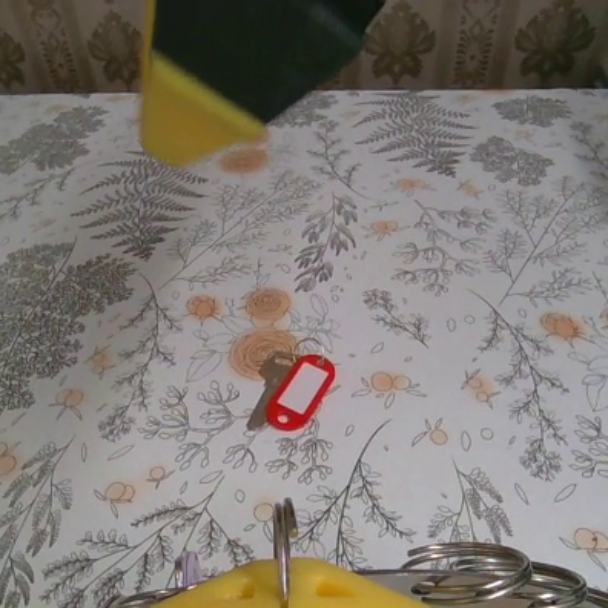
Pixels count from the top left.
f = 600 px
**Question:** width of the glossy red tag at (295, 399)? Round it.
**Answer:** Approximately 2 centimetres

